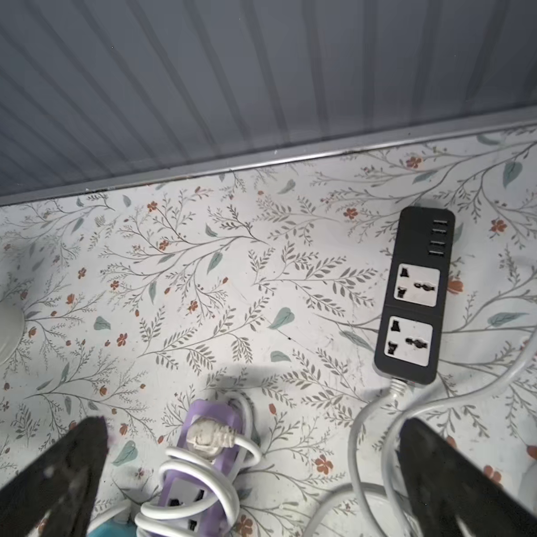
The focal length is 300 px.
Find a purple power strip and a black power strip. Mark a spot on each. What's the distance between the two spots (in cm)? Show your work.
Purple power strip: pixel (203, 411), depth: about 29.0 cm
Black power strip: pixel (412, 314), depth: about 27.0 cm
Offset across the image: about 21.1 cm
Depth offset = 29.0 - 27.0 = 2.0 cm
Straight-line distance = sqrt(offset across the image^2 + depth offset^2) = sqrt(21.1^2 + 2.0^2) = 21.2 cm
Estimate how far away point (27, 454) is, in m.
0.38
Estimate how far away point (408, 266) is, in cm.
28.6
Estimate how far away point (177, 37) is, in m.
0.33
